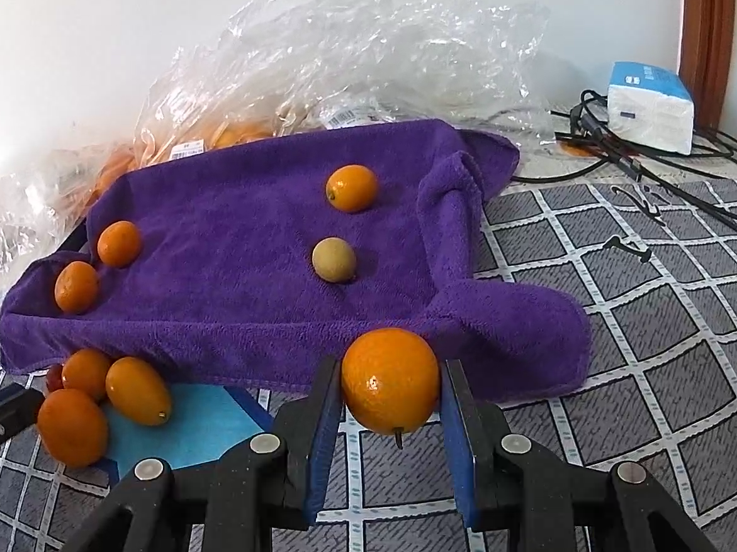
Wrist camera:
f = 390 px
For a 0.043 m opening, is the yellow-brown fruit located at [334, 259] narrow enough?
Yes

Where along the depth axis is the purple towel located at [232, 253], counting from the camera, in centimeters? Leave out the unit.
24.8

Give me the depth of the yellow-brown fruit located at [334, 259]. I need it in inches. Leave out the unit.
7.8

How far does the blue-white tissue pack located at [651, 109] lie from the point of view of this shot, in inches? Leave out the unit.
10.8

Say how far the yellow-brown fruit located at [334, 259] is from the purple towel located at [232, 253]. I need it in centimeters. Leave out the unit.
9.2

